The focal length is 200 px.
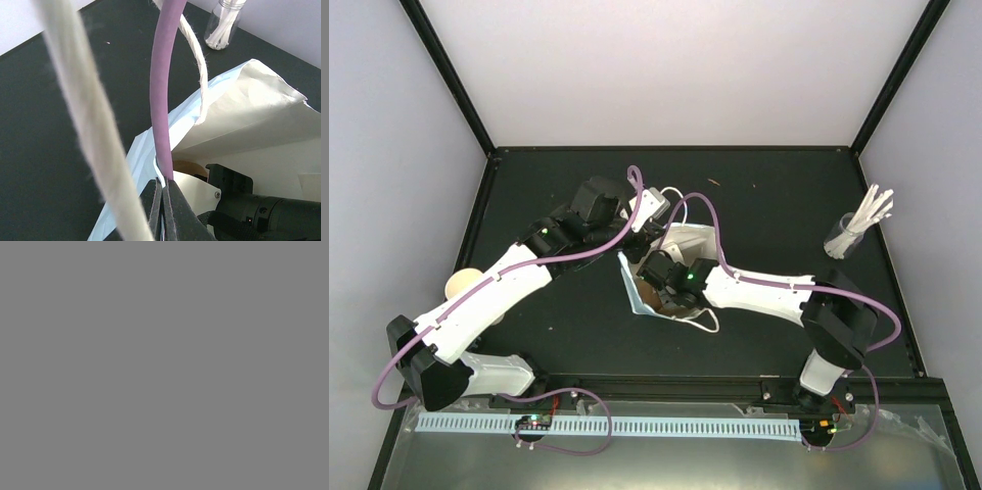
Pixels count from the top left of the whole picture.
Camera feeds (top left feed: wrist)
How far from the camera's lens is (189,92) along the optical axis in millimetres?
463

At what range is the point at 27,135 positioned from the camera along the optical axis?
0.381 meters

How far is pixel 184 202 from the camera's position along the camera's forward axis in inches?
2.69

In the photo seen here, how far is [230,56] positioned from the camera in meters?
0.534

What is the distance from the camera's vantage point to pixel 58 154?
0.369 meters

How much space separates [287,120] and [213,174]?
87 mm

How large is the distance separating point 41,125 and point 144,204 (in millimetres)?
403

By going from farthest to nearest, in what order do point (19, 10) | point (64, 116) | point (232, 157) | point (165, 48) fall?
point (19, 10)
point (64, 116)
point (232, 157)
point (165, 48)

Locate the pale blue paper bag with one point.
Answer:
(143, 151)

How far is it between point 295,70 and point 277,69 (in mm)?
54

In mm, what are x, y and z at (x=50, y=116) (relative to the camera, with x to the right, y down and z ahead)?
(-228, -12, 405)

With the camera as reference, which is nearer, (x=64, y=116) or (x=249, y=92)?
(x=249, y=92)

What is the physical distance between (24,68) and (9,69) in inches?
1.26

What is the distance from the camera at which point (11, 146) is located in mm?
369

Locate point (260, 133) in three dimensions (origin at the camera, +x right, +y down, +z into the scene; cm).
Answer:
(10.7, 1.2, 21.1)

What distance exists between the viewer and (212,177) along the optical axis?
19.8 centimetres

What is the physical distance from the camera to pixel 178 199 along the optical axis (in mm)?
70

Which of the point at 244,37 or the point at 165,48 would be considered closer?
the point at 165,48
